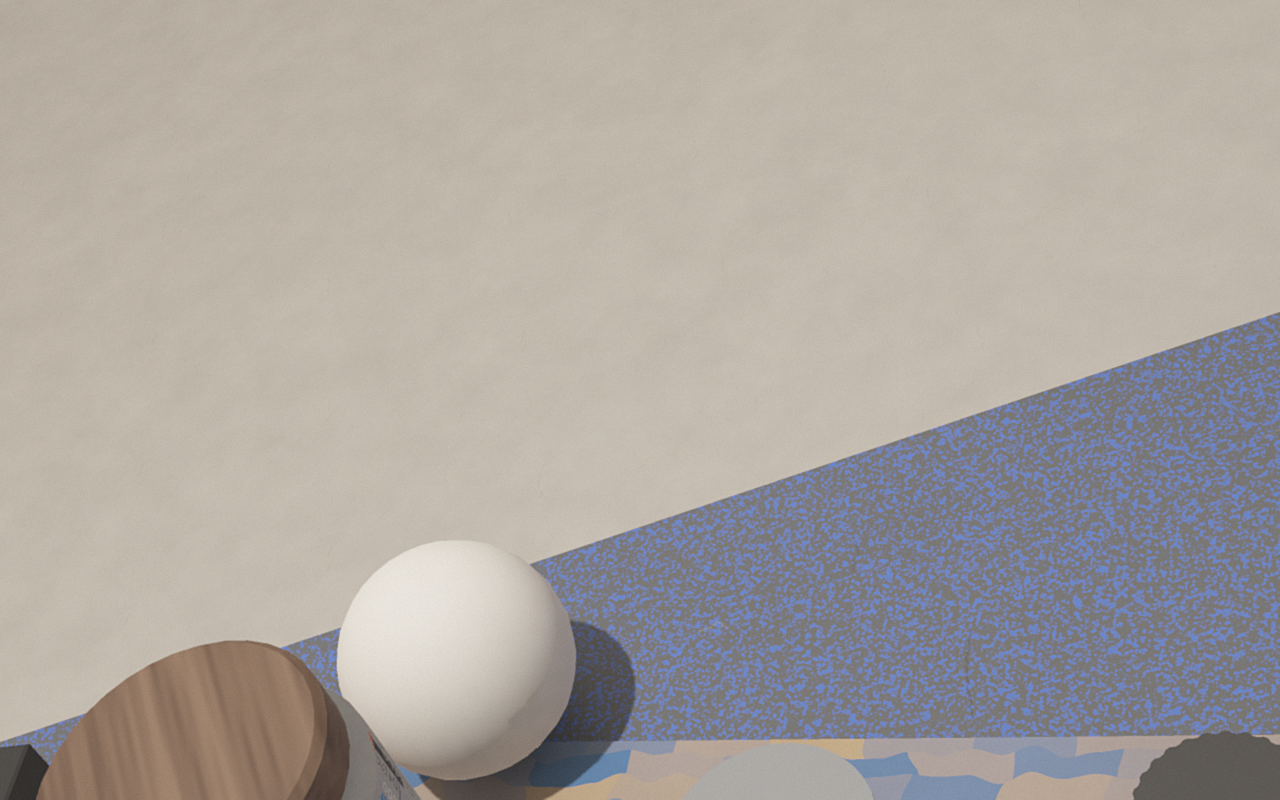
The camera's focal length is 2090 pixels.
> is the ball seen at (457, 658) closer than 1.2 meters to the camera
yes
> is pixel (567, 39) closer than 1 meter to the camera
no
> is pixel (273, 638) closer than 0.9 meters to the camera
no
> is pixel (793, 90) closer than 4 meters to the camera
yes
